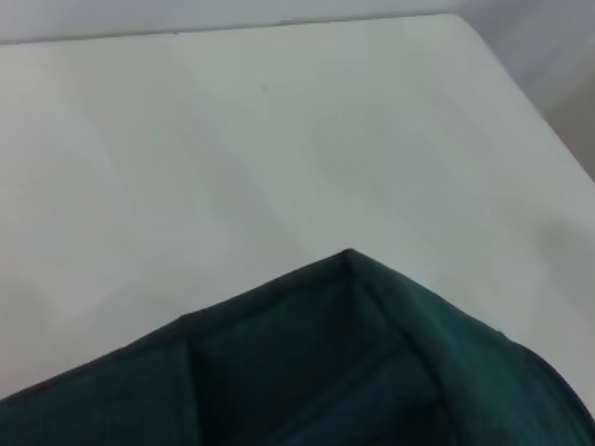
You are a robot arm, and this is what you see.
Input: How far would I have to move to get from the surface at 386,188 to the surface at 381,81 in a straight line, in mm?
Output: Approximately 112 millimeters
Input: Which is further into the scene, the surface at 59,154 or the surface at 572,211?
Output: The surface at 572,211
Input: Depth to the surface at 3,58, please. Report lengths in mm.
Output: Approximately 460 millimeters
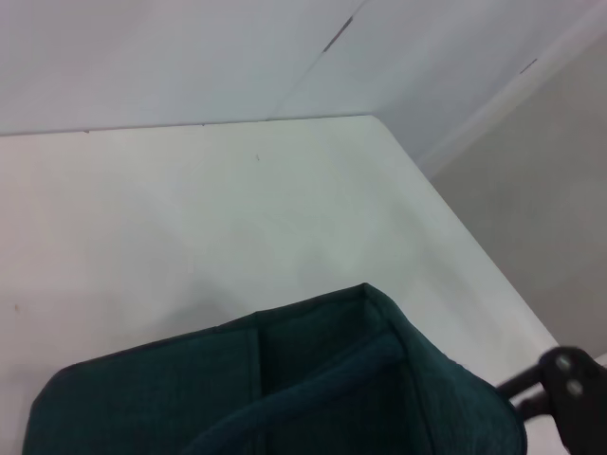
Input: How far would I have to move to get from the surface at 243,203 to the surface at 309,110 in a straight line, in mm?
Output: Approximately 211 millimeters
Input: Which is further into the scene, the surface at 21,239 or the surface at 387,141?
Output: The surface at 387,141
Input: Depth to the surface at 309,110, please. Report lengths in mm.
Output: Approximately 707 millimeters
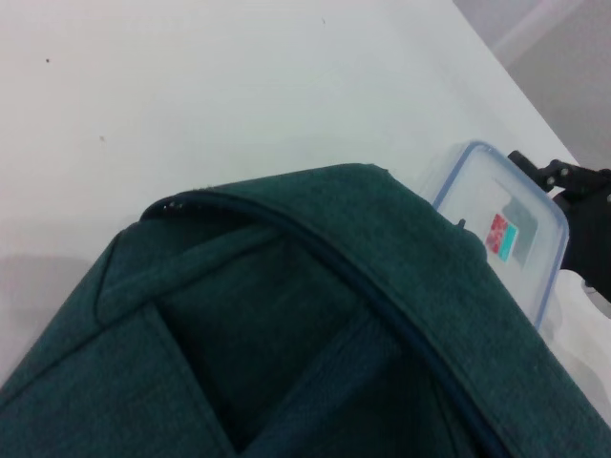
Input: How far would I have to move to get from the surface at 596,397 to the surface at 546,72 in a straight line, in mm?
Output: Approximately 1069 millimeters
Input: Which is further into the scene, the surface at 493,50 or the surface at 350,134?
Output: The surface at 493,50
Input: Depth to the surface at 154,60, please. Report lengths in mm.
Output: Approximately 413 millimeters
